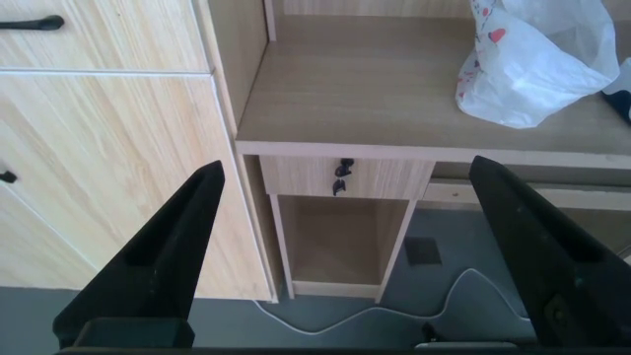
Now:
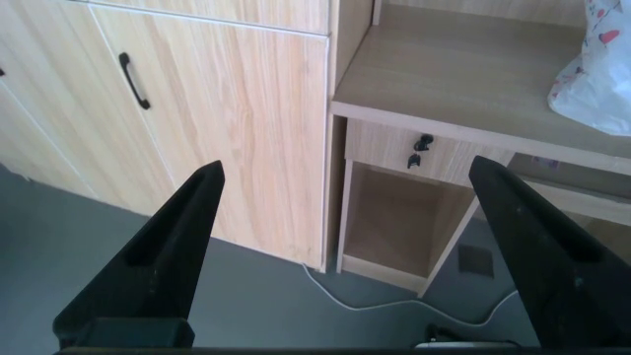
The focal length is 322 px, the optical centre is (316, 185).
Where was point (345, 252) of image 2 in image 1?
[294, 279]
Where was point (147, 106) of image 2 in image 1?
[12, 178]
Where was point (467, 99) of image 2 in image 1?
[380, 112]
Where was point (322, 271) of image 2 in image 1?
[275, 301]
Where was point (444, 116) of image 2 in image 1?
[359, 137]
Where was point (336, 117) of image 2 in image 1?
[246, 157]
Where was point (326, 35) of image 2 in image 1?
[209, 72]
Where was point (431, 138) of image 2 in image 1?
[351, 161]
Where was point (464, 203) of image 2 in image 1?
[399, 210]
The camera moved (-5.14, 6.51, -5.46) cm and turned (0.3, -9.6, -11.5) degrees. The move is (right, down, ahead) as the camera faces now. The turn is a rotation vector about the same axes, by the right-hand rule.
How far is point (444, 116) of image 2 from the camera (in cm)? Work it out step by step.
Match in image 1: (359, 137)
Lens distortion: small
Corrected for the turn = (359, 137) rotated by (-0.3, 9.6, 11.5) degrees = (424, 152)
Shift in y = 152 - 116 = 36 px
Pixels from centre = 152 - 185 = -33 px
Depth = (focal length · move down - pixels from centre · move ahead) / shift = (322 · 6.51 - (-33) · (-5.46)) / 36 = (2096.22 - 180.18) / 36 = 1916.04 / 36 = 53.2 cm
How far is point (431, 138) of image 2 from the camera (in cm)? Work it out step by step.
Match in image 1: (351, 161)
Lens distortion: small
Corrected for the turn = (351, 161) rotated by (-0.3, 9.6, 11.5) degrees = (411, 175)
Shift in y = 175 - 138 = 37 px
Pixels from centre = 175 - 185 = -10 px
Depth = (focal length · move down - pixels from centre · move ahead) / shift = (322 · 6.51 - (-10) · (-5.46)) / 37 = (2096.22 - 54.6) / 37 = 2041.62 / 37 = 55.2 cm
